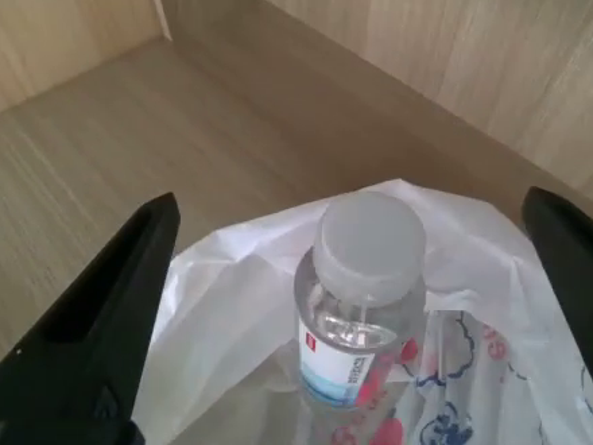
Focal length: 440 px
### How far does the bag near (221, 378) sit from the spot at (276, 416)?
The direct distance between the spot at (276, 416) and the bag near (221, 378) works out to 4.4 centimeters.

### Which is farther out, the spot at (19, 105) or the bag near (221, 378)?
For the spot at (19, 105) versus the bag near (221, 378), the deeper object is the spot at (19, 105).

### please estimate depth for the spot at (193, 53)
Looking through the camera, the spot at (193, 53) is about 52.9 centimeters away.

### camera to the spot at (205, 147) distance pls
In this image, the depth of the spot at (205, 147) is roughly 43.9 centimeters.

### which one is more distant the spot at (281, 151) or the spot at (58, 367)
Seen from the camera, of the spot at (281, 151) and the spot at (58, 367) the further one is the spot at (281, 151).

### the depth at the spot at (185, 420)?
In this image, the depth of the spot at (185, 420) is roughly 28.3 centimeters.

